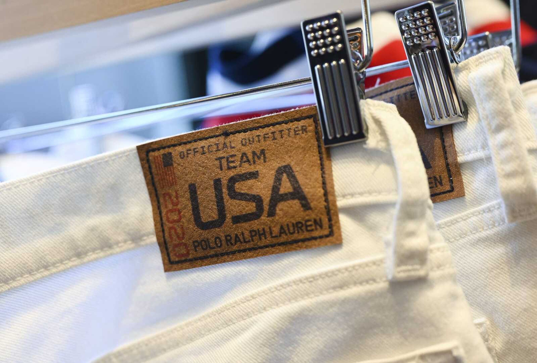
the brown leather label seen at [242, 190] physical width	6.6cm
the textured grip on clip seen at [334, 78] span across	1.5cm
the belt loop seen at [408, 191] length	6.0cm
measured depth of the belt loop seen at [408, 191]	19.2cm
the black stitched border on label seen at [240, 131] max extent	6.1cm
